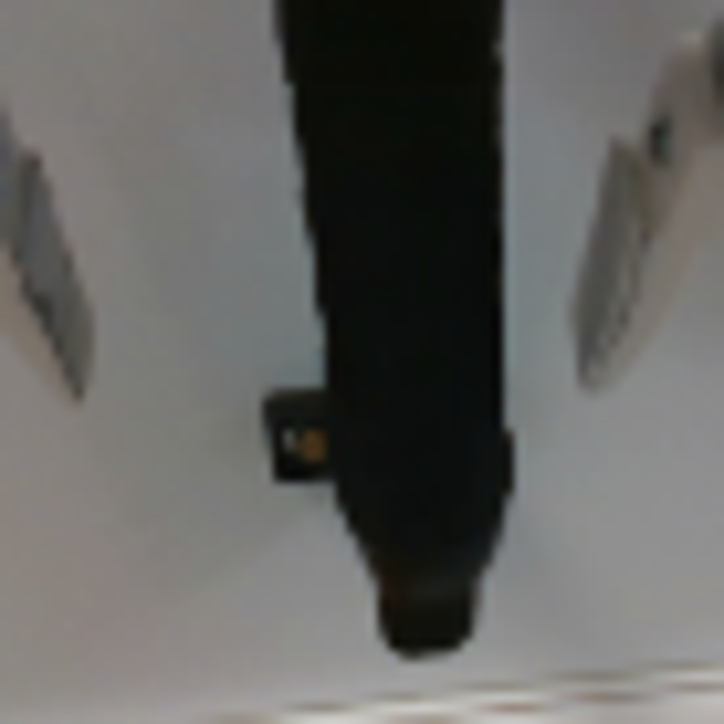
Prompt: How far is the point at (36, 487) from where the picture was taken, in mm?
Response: 252 mm.

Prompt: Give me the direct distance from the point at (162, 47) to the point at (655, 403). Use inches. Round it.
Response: Around 5 in, point to point.

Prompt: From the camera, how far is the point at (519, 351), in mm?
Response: I'd estimate 243 mm.

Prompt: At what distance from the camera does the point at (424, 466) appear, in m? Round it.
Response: Its depth is about 0.17 m.

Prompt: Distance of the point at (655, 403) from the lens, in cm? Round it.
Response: Depth: 25 cm.

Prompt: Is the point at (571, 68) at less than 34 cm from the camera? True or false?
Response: True.

